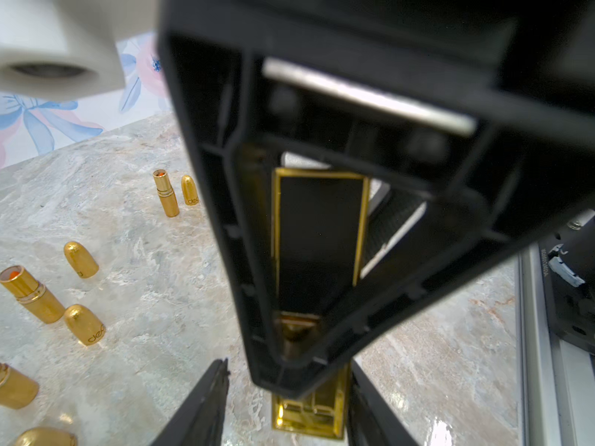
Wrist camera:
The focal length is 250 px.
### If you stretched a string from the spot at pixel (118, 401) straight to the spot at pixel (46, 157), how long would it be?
Approx. 44.7 cm

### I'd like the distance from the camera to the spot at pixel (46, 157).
Approx. 41.6 cm

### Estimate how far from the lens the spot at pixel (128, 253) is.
Approx. 28.6 cm

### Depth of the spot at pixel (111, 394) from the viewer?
Approx. 18.8 cm

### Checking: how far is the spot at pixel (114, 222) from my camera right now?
Approx. 32.1 cm

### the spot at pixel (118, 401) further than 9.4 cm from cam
Yes

